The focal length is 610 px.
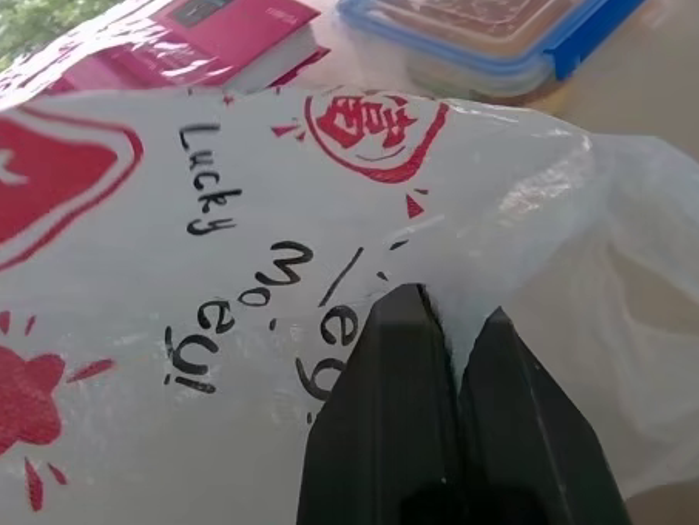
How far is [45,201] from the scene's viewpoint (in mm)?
141

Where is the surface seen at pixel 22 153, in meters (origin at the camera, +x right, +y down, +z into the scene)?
(-0.079, -0.026, 0.149)

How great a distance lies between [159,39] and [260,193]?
23.2cm

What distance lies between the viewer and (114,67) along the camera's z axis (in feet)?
1.05

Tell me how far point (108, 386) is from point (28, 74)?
305mm

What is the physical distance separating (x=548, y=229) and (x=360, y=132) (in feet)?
0.18

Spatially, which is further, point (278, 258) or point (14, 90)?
point (14, 90)

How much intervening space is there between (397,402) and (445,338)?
0.02 m

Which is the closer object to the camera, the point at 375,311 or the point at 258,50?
the point at 375,311

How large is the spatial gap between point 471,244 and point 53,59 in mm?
329

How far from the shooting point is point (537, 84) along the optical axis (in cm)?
25.9

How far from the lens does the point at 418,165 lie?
0.414ft

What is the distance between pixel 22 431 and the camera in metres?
0.11

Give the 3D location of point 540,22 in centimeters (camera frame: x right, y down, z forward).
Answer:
(8.7, -10.9, 27.0)

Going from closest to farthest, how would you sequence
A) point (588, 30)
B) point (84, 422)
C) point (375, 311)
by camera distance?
point (375, 311), point (84, 422), point (588, 30)

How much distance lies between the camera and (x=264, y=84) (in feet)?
1.01

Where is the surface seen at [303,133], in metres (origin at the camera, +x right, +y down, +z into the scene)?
(-0.011, -0.030, 0.141)

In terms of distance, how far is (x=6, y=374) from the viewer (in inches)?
4.63

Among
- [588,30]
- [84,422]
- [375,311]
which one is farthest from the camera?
[588,30]

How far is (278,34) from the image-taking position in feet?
1.01

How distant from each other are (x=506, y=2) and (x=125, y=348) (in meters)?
0.25

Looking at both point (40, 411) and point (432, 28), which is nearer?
point (40, 411)

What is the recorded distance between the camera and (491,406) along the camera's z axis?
0.214 ft
